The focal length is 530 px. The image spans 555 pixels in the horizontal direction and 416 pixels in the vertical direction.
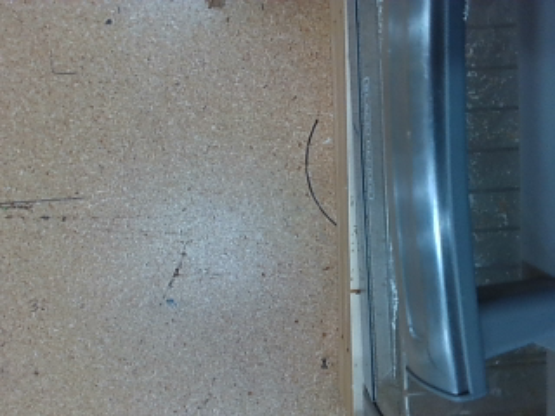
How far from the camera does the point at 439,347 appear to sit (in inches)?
4.98

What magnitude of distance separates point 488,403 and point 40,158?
1.036 ft

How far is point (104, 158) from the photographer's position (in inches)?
14.47

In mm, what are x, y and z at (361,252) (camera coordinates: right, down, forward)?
(44, 27, 307)

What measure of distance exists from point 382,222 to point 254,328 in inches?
5.73

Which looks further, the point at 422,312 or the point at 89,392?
the point at 89,392

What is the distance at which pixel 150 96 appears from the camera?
364mm

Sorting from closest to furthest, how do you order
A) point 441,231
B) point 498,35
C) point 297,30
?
point 441,231 → point 498,35 → point 297,30

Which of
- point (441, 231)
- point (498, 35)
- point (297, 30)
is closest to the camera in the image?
point (441, 231)

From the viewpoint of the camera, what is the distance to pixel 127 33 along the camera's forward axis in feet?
1.177

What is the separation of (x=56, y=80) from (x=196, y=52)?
9.6 centimetres

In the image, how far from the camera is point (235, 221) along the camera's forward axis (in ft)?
1.235

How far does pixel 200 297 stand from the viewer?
1.251 ft

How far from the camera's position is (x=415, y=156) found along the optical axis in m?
0.123

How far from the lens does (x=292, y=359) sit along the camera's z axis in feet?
1.277

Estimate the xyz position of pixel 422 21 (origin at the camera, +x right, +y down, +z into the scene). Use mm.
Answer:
(30, -41, 119)

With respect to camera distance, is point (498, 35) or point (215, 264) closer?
point (498, 35)

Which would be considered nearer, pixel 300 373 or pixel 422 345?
pixel 422 345

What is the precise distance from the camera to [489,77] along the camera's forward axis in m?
0.299

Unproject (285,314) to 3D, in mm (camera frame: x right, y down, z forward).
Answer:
(0, 79, 385)

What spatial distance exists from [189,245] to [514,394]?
22.3 cm

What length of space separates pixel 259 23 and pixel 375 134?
0.434 feet

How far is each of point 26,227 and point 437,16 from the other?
0.335m
